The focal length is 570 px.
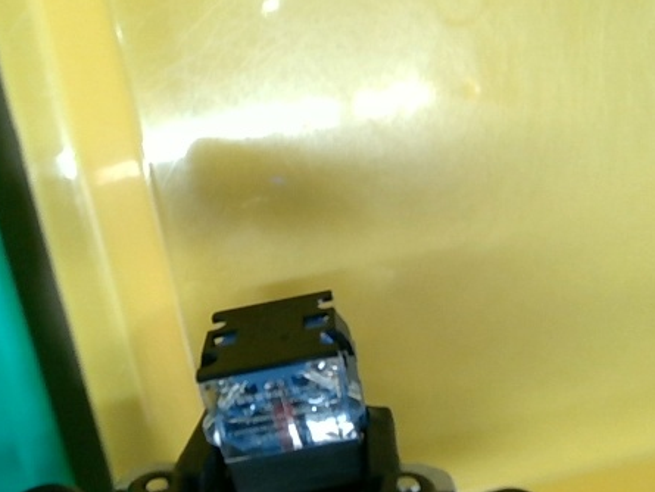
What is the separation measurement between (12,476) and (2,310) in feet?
0.219

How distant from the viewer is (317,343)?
13.4 centimetres

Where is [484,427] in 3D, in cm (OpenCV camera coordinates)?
(5.7, 6.6, 20.6)

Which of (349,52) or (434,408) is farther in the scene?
(434,408)

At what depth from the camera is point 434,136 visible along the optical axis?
0.617 feet

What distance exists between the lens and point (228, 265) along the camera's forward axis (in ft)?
0.623

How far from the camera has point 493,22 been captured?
0.183 m

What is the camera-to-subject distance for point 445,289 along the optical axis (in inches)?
7.74

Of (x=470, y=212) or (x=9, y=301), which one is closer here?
(x=9, y=301)

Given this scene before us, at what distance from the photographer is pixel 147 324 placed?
0.179 m

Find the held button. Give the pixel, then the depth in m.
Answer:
(283,404), 0.131 m

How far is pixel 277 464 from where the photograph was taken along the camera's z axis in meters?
0.133

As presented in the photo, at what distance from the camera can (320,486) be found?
0.135 meters

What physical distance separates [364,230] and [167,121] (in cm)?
7.3

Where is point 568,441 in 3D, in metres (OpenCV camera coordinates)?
(0.089, 0.072, 0.209)

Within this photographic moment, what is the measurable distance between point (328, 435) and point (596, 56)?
151 mm

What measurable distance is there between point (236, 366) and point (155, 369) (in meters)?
0.061
